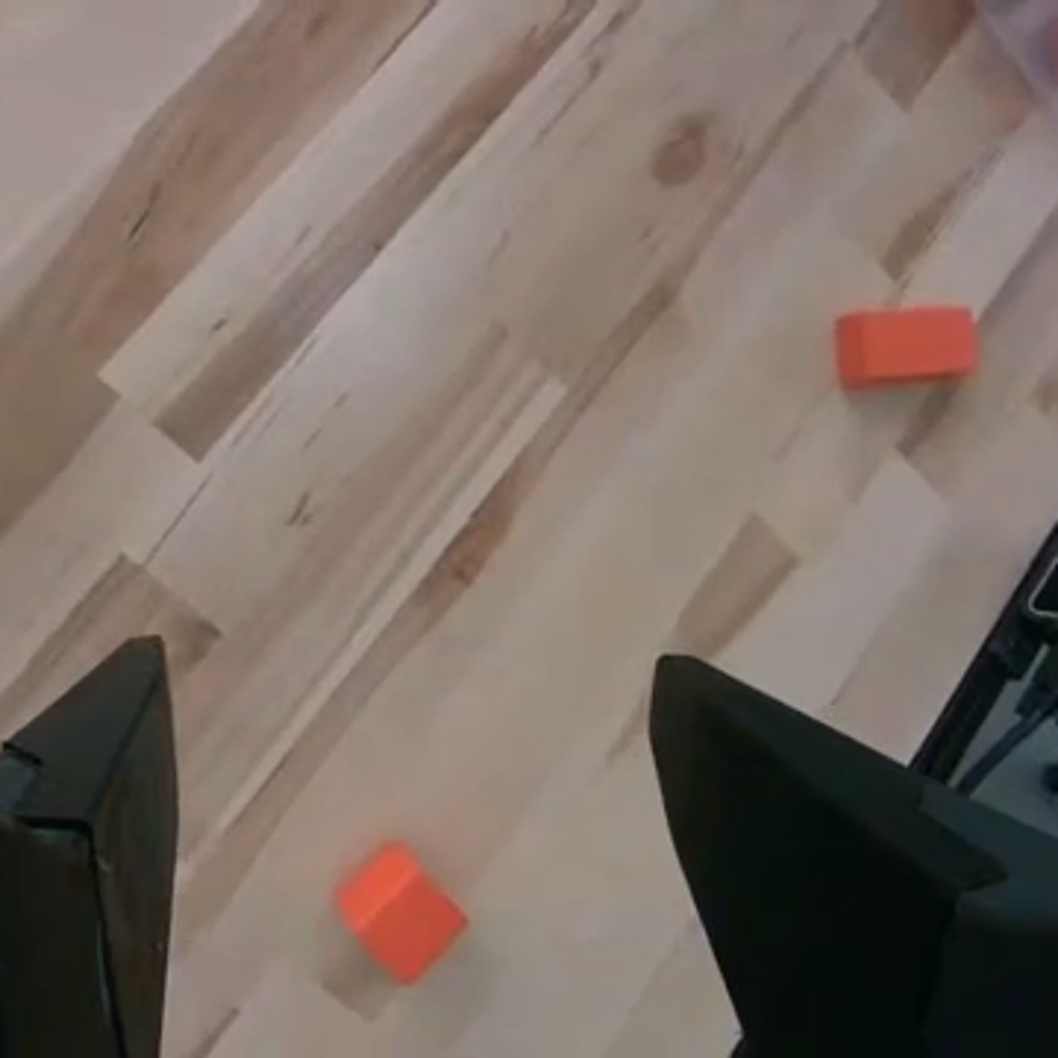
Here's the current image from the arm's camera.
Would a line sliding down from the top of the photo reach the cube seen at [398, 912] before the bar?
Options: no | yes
no

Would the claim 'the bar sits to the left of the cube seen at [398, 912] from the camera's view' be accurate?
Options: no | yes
no

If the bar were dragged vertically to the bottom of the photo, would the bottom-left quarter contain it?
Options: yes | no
no

